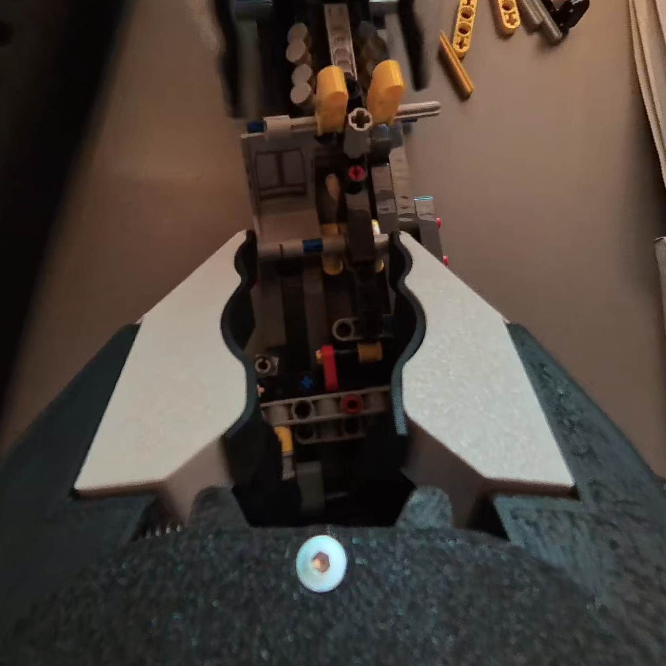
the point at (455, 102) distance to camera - 7 inches
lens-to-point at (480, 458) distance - 3 inches
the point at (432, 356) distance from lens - 3 inches
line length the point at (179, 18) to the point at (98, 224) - 4 inches
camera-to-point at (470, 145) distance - 7 inches
